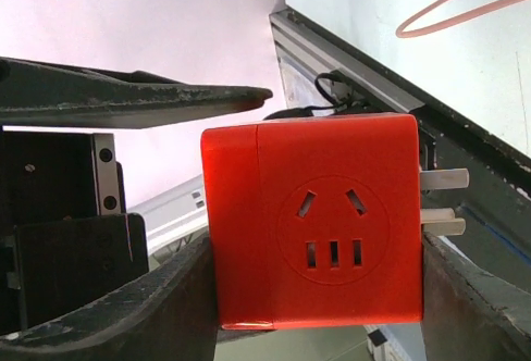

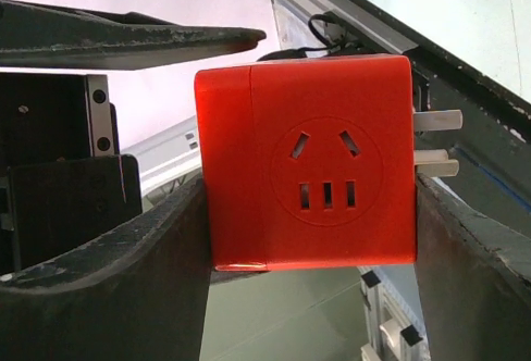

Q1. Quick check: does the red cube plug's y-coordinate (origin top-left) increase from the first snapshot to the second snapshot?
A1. No.

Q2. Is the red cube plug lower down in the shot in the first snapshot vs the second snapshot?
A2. Yes.

